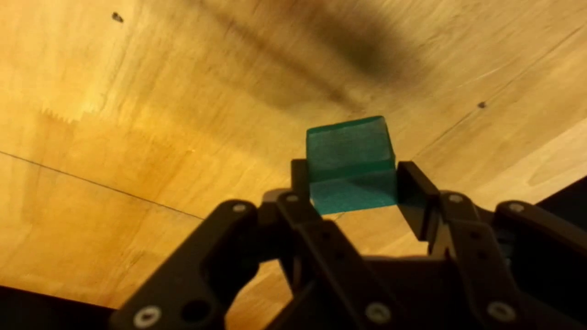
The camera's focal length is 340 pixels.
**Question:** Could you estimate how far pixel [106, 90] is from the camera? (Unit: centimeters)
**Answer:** around 21 cm

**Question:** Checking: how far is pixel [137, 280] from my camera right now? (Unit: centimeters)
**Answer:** around 36 cm

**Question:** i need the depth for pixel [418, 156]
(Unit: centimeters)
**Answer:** around 27 cm

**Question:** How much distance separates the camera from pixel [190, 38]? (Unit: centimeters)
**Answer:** around 19 cm

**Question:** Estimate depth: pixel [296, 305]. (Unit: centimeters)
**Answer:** around 8 cm

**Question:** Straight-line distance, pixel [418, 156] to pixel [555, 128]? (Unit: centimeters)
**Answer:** around 10 cm

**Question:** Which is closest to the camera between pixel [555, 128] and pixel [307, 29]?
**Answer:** pixel [307, 29]

